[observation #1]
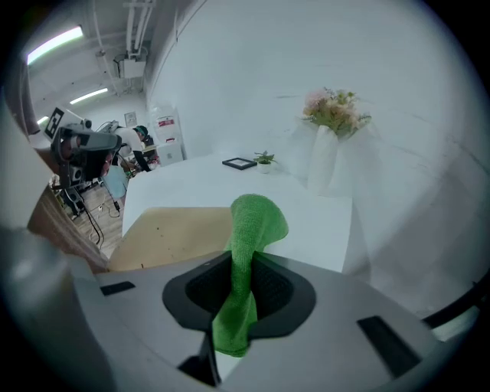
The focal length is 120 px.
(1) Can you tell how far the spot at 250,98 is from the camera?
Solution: The camera is 46.4 centimetres from the spot at 250,98.
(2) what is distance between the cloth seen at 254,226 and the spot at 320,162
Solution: 31.1 centimetres or so.
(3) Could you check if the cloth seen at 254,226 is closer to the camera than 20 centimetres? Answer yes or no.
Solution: Yes.
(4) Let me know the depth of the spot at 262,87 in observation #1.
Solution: 39.7 centimetres.
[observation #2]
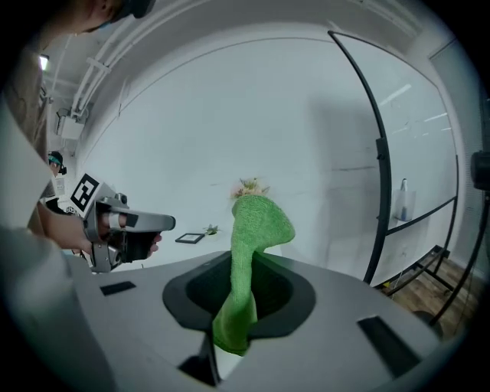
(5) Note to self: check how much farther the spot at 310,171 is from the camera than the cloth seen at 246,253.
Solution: I'd say 47.0 centimetres.
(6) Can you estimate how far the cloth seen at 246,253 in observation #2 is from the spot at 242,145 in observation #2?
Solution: I'd say 61.4 centimetres.
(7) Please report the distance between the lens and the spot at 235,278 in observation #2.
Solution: Looks like 8.8 centimetres.
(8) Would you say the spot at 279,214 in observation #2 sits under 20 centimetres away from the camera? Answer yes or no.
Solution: Yes.
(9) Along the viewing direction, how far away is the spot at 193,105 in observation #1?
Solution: Roughly 82.3 centimetres.
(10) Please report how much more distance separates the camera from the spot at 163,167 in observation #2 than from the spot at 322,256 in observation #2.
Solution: Estimated 13.6 centimetres.
